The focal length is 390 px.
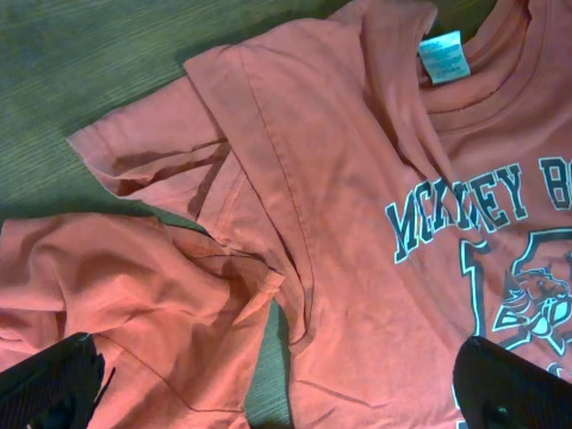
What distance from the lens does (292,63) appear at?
27.2 cm

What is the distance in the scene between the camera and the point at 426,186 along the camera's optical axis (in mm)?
290

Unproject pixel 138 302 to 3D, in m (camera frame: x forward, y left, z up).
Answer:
(0.256, 0.099, -0.059)

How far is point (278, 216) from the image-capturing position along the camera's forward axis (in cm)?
26.4

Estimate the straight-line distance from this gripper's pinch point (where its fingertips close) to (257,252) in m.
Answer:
0.17

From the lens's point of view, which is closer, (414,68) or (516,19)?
(414,68)

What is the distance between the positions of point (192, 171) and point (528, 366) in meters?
0.22

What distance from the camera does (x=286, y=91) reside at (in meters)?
0.27

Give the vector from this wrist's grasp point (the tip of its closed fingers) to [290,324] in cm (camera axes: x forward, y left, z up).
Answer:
(18.2, -0.5, -4.4)

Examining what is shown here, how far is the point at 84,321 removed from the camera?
0.24 m

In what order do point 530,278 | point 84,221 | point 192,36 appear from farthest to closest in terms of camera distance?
point 530,278
point 192,36
point 84,221

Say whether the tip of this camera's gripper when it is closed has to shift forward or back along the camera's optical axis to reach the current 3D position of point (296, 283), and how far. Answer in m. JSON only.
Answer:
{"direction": "forward", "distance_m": 0.176}

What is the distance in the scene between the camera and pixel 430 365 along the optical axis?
300 mm

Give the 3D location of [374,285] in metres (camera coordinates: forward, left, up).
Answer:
(0.288, -0.066, -0.053)

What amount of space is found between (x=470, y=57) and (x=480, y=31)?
0.02 meters

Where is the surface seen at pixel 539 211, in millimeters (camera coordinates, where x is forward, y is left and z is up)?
(314, -204, 2)

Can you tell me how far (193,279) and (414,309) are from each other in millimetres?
166

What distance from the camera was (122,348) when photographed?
0.855 ft

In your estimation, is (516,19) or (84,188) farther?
(516,19)

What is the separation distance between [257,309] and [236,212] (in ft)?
0.22

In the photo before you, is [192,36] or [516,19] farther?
[516,19]

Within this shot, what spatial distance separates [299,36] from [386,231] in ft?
0.51

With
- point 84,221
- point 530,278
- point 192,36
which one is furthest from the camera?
point 530,278

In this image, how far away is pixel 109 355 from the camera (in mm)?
258

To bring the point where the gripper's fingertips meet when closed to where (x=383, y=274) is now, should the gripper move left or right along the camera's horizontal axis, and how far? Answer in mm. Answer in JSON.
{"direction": "right", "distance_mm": 74}

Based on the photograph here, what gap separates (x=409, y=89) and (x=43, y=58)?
25.3 centimetres

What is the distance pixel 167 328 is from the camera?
0.874 ft
